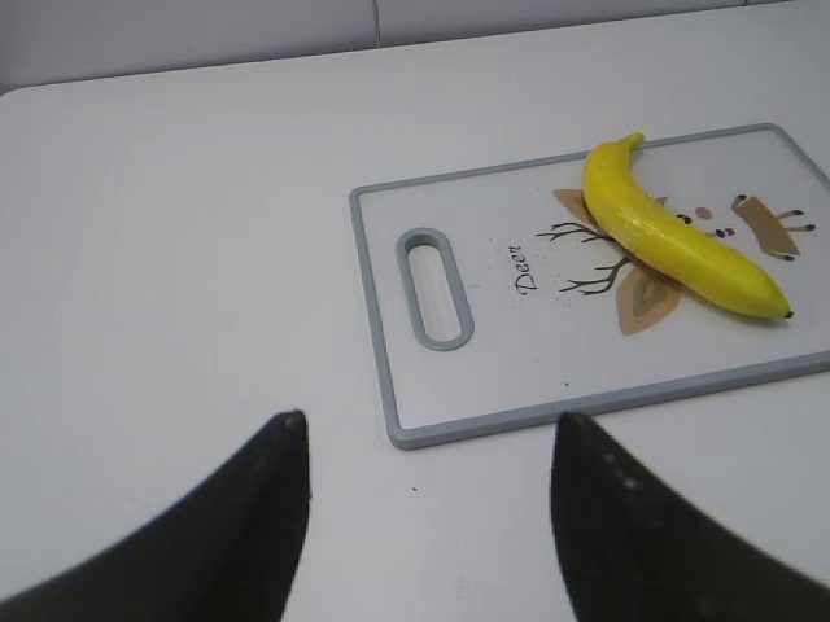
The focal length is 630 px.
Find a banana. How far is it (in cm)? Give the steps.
Position in the image: (652, 233)
Endpoints: (594, 150), (739, 312)
Size in the image = sqrt((739 - 594)^2 + (312 - 150)^2) = 217 px
Real size ≈ 15.9 cm
Depth = focal length * real size / size in the image = 630 * 15.9 / 217 = 46.2 cm
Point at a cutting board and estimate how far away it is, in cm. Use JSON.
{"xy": [558, 324], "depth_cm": 42.2}
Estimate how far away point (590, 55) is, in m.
0.632
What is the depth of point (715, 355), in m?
0.402
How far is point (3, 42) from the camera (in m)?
0.603
